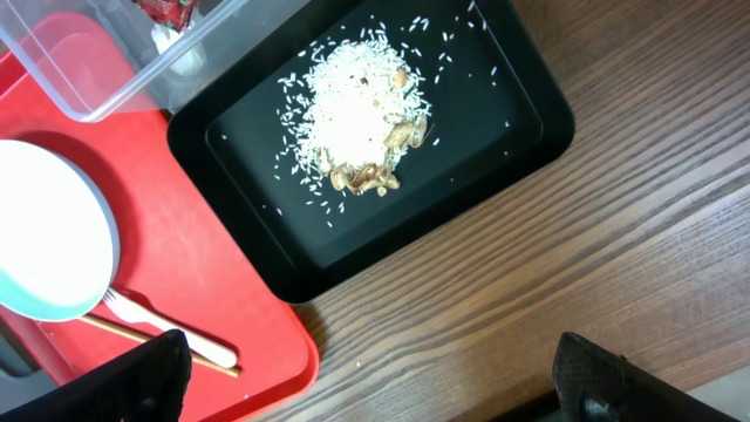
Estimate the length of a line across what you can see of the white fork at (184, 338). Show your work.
Real size ≈ 15.2 cm
Opposite edges: (105, 298), (235, 365)
Apparent size = √((235 − 105)² + (365 − 298)²) = 146 px
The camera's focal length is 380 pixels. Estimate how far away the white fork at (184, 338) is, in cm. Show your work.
Distance from the camera = focal length × real size / apparent size = 380 × 15.2 / 146 = 39.6 cm
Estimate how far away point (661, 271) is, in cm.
31.3
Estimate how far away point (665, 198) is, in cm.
29.9
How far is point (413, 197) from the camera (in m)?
0.324
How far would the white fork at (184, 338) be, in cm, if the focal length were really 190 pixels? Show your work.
Distance from the camera = focal length × real size / apparent size = 190 × 15.2 / 146 = 19.8 cm
